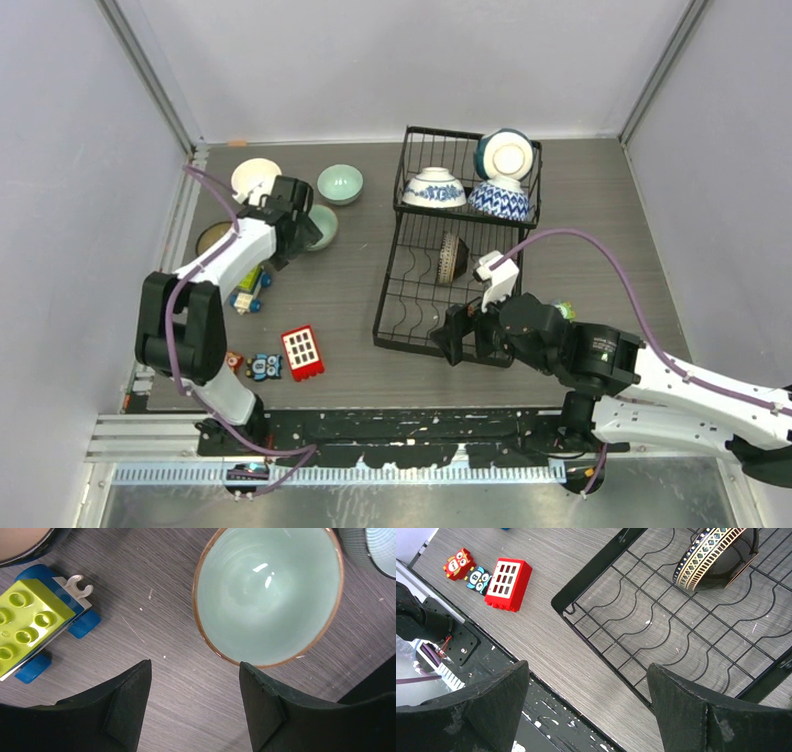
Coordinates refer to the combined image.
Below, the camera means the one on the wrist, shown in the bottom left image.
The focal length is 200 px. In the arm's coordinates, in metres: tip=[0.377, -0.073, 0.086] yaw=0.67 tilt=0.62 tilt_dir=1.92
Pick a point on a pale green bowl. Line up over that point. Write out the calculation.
Pale green bowl: at (268, 593)
Going straight down, the gripper lands at: (181, 640)
Gap right in the picture ≈ 0.078 m
Gap up in the picture ≈ 0.049 m
Picture right, in the arm's axes = (cos(yaw), sin(yaw)) = (cos(0.67), sin(0.67)) = (0.784, 0.621)
Picture up, in the arm's axes = (-sin(yaw), cos(yaw)) = (-0.621, 0.784)
Move = gap right × picture right + gap up × picture up = 0.078 × (0.784, 0.621) + 0.049 × (-0.621, 0.784) = (0.031, 0.087) m
New position = tip + move = (0.377, -0.073) + (0.031, 0.087) = (0.408, 0.014) m
Length of the move = √(0.031² + 0.087²) = 0.092 m
Lined up before the move (within 0.02 m)? 0.092 ≥ 0.02, so no
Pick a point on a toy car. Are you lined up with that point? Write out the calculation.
Toy car: at (32, 620)
Going straight down, the gripper lands at: (181, 640)
Gap right in the picture ≈ -0.100 m
Gap up in the picture ≈ 0.037 m
Picture right, in the arm's axes = (cos(yaw), sin(yaw)) = (cos(0.67), sin(0.67)) = (0.784, 0.621)
Picture up, in the arm's axes = (-sin(yaw), cos(yaw)) = (-0.621, 0.784)
Move = gap right × picture right + gap up × picture up = -0.100 × (0.784, 0.621) + 0.037 × (-0.621, 0.784) = (-0.101, -0.033) m
New position = tip + move = (0.377, -0.073) + (-0.101, -0.033) = (0.276, -0.106) m
Length of the move = √((-0.101)² + (-0.033)²) = 0.106 m
Lined up (within 0.02 m)? 0.106 ≥ 0.02, so no
